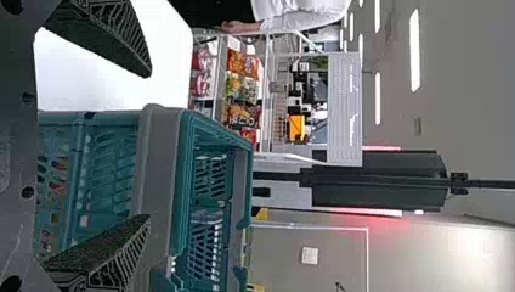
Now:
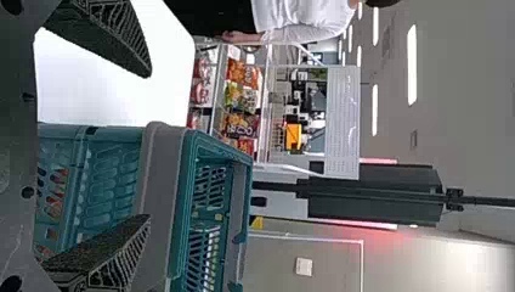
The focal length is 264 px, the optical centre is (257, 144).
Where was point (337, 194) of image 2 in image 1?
[340, 181]
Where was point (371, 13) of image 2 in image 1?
[372, 1]
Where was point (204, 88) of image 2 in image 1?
[205, 80]
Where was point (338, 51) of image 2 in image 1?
[339, 40]
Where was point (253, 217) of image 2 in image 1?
[257, 208]
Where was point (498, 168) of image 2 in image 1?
[504, 152]
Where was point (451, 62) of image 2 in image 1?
[454, 46]
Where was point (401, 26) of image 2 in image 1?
[402, 12]
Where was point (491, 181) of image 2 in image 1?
[496, 166]
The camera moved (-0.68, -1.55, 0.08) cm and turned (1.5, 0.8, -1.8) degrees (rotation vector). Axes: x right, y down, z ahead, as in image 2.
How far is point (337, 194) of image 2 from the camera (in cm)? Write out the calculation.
In image 1: (340, 181)
Lens distortion: small
Corrected for the turn = (340, 181) rotated by (-1.5, -0.8, 1.8) degrees = (335, 190)
Parallax in y = 190 - 194 = -4 px, too small to triangulate
Estimated depth: about 144.6 cm
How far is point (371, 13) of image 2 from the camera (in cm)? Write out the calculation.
In image 1: (372, 1)
Lens distortion: small
Corrected for the turn = (372, 1) rotated by (-1.5, -0.8, 1.8) degrees = (370, 14)
Parallax in x = 370 - 371 = -1 px, too small to triangulate
Estimated depth: about 650.7 cm
